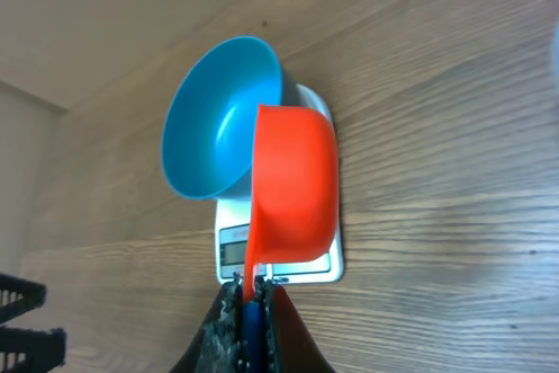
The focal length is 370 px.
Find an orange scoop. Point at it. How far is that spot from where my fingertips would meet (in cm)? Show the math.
Where the fingertips would meet: at (262, 302), depth ≈ 9.5 cm
Orange scoop: at (295, 159), depth ≈ 9.4 cm
Ahead = object depth - fingertip depth = 9.4 - 9.5 = -0.1 cm
Right of the fingertips ≈ 0.8 cm
Down from the fingertips ≈ -3.7 cm
Distance = √(ahead² + right² + down²) = √((-0.1)² + 0.8² + (-3.7)²) = 3.8 cm
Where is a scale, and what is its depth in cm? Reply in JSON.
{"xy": [323, 271], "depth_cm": 32.7}
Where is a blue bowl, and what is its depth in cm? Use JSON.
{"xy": [237, 79], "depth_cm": 41.0}
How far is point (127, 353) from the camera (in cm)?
49.5
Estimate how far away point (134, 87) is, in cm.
73.5
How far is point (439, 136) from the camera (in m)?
0.312
